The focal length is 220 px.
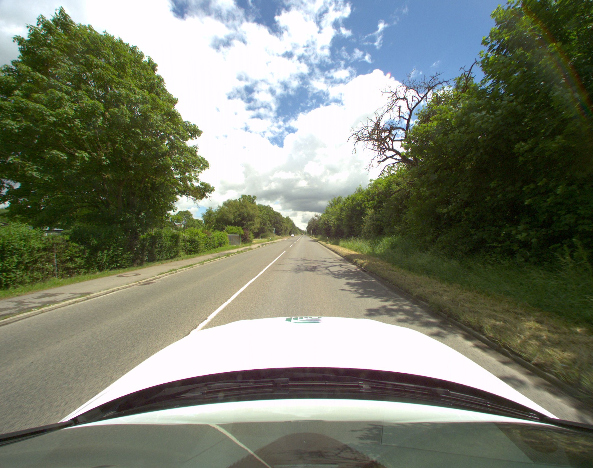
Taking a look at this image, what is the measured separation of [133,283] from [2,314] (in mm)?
3279

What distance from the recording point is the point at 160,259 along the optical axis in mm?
15103

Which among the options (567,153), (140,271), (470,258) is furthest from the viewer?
(140,271)

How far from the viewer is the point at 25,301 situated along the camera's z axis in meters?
5.78

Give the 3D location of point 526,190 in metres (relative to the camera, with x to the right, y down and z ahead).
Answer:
(6.45, -1.18, 6.32)

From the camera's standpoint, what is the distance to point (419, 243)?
10987mm

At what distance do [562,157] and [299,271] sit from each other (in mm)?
8234

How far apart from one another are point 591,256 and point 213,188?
1830cm

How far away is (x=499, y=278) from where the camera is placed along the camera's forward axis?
5.93 metres

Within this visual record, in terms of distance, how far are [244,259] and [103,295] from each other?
8.32 metres

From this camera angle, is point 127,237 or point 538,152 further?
point 127,237

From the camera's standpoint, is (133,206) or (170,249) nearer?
(133,206)

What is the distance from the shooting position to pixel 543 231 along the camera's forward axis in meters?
6.48

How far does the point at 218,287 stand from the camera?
6754mm

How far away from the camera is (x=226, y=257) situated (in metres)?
17.1

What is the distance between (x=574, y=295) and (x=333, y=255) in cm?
1227

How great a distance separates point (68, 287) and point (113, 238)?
14.0 ft

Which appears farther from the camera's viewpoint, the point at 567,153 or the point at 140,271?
the point at 140,271

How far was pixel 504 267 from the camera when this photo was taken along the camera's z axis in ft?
24.8

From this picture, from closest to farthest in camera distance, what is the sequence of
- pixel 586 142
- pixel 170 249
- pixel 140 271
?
1. pixel 586 142
2. pixel 140 271
3. pixel 170 249

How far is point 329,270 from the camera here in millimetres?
9313

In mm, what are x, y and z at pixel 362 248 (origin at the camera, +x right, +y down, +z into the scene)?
(4767, 1167, 17010)

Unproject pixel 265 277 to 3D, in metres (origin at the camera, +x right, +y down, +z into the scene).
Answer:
(-1.23, 1.57, 7.78)
